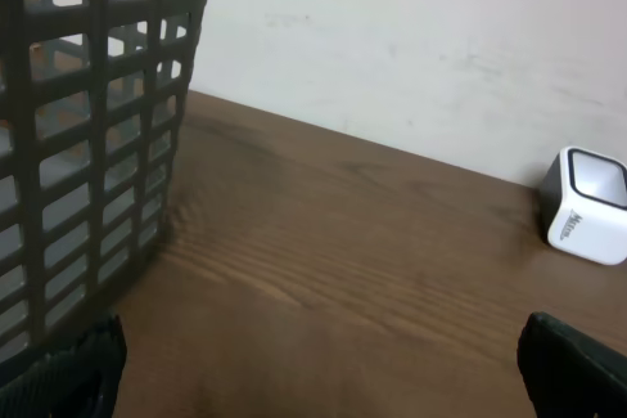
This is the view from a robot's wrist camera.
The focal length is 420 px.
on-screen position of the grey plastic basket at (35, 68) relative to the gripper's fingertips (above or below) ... Above
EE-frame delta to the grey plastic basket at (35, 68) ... Left 3.9 inches, up 1.8 inches and forward 3.0 inches
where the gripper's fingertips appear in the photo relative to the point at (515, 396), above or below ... Above
